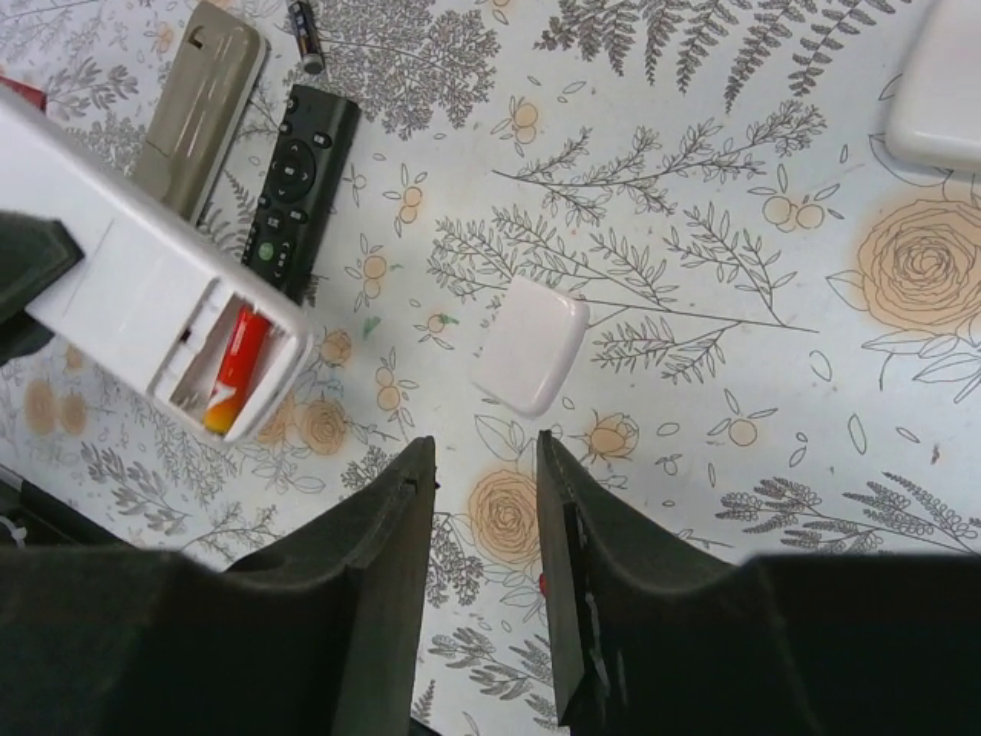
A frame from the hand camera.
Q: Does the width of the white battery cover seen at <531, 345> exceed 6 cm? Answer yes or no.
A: No.
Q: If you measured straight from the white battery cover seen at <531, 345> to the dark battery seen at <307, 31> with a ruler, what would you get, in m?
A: Roughly 0.192 m.
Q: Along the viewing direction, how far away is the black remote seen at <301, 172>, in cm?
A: Roughly 28.0 cm.
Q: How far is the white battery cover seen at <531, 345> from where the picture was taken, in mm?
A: Roughly 238 mm.
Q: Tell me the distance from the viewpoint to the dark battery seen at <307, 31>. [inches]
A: Roughly 11.3 in.
